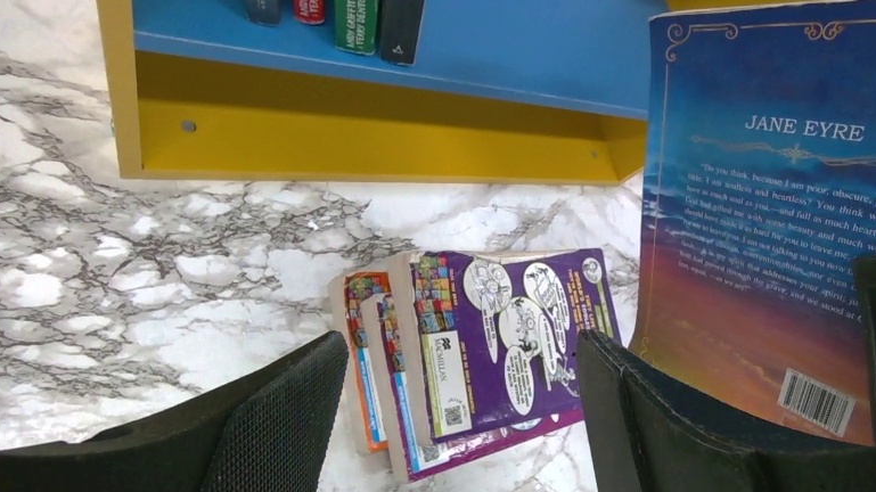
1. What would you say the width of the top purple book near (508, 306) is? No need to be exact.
Roughly 5 inches.
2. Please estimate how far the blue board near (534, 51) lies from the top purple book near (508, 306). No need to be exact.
Roughly 8 inches.
